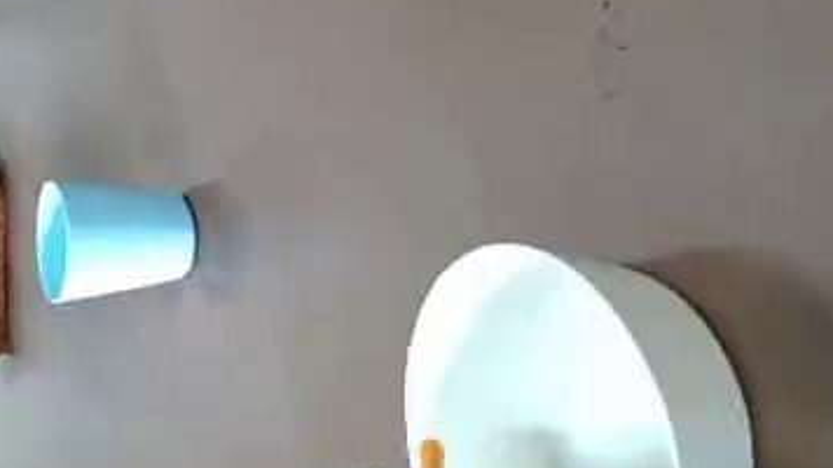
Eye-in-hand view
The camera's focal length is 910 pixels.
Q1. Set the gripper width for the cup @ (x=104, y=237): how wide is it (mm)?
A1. 64 mm

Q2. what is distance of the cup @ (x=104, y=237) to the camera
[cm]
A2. 54.0 cm

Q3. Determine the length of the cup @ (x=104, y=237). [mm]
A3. 101 mm

